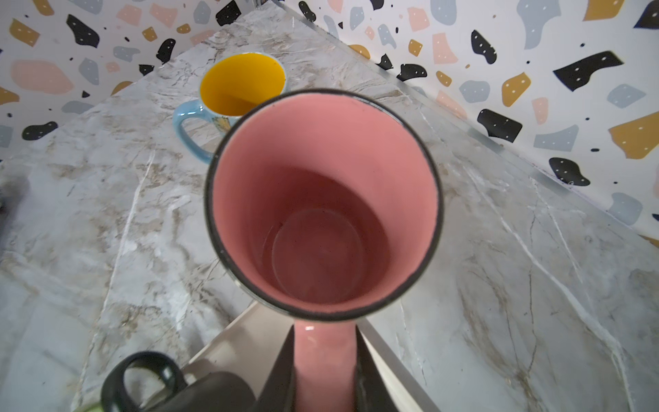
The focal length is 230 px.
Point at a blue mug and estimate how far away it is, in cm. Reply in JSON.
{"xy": [245, 79], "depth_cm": 25.2}
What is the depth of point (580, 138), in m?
0.273
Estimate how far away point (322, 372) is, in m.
0.070
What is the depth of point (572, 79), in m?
0.247
